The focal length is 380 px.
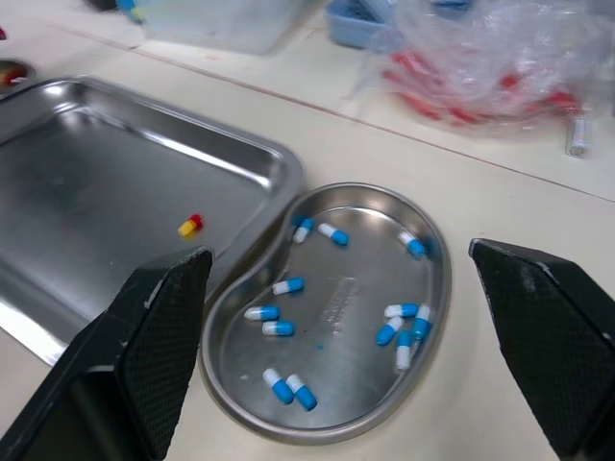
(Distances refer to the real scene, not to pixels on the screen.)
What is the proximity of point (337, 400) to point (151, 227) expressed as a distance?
18.0cm

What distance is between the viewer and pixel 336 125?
1.176ft

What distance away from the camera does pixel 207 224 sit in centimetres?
27.8

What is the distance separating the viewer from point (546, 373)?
72 millimetres

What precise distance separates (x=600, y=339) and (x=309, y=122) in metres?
0.328

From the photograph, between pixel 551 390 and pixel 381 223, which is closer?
pixel 551 390

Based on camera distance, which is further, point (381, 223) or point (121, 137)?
point (121, 137)

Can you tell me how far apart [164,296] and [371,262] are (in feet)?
0.639

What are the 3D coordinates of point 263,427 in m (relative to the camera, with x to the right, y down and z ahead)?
(-0.020, 0.090, 0.171)

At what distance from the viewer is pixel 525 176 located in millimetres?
311

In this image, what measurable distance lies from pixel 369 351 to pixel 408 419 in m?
0.039

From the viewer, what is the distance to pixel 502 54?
0.294m

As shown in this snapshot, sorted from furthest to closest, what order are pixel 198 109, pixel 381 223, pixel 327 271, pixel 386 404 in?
1. pixel 198 109
2. pixel 381 223
3. pixel 327 271
4. pixel 386 404

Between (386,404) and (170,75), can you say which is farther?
(170,75)

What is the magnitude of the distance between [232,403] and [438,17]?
340 mm

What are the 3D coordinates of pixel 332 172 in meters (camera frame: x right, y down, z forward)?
(0.020, -0.049, 0.312)

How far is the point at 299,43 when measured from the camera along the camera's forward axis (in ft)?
1.577

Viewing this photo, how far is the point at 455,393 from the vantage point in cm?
19.5

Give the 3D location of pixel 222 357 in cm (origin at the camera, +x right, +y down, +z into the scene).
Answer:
(-4.7, 6.9, 20.5)

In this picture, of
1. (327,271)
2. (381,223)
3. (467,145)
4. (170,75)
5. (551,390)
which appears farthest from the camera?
(170,75)

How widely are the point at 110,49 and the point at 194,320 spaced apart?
512 mm

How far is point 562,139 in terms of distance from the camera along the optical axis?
0.344 m

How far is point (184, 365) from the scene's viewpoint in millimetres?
79
